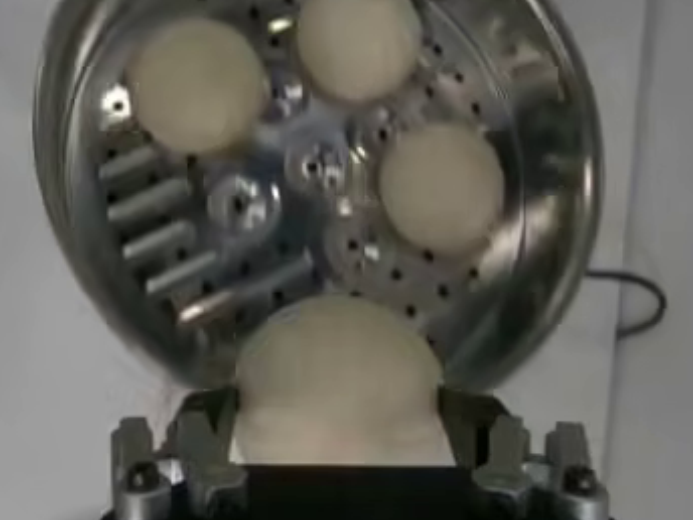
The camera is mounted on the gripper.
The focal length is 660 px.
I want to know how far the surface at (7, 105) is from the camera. Its depth is about 19.3 in.
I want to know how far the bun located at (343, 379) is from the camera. Its depth is about 9.1 in.
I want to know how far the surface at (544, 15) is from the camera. Its depth is about 14.4 in.
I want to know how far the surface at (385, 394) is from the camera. Its depth is about 9.2 in.
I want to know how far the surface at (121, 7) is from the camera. Its depth is about 13.7 in.
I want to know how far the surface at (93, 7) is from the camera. Its depth is about 12.5 in.
